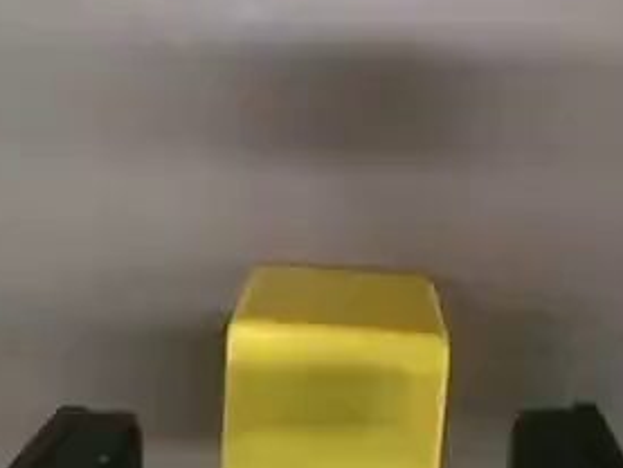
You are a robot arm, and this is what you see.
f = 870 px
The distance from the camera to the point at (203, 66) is 23.0cm.
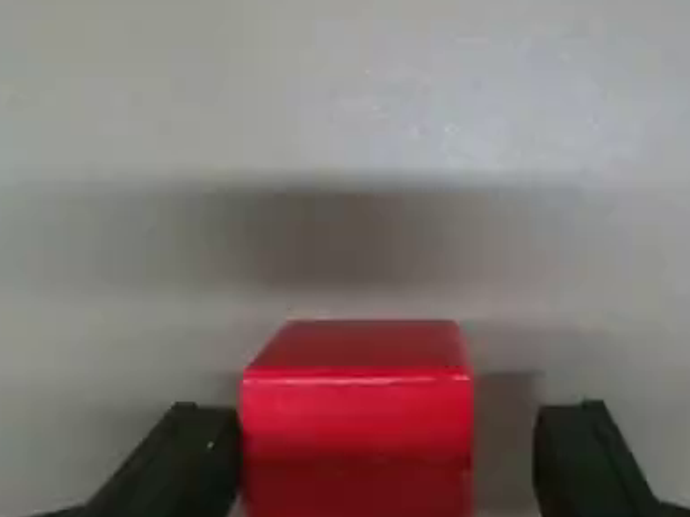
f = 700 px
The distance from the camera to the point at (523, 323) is 19.2cm.
